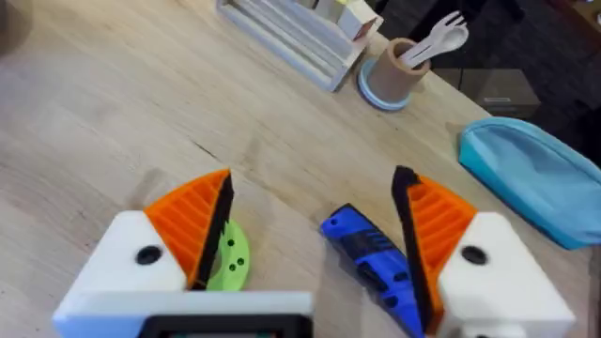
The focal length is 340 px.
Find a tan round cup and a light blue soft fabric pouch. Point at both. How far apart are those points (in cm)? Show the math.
Tan round cup: at (390, 79), depth ~ 42.0 cm
Light blue soft fabric pouch: at (531, 178), depth ~ 43.4 cm
Offset across the image ~ 22.0 cm
Depth offset = 43.4 - 42.0 = 1.4 cm
Distance = sqrt(offset across the image**2 + depth offset**2) = sqrt(22.0**2 + 1.4**2) = 22.0 cm
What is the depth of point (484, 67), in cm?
191.7
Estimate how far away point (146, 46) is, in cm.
38.0
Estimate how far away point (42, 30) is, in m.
0.348
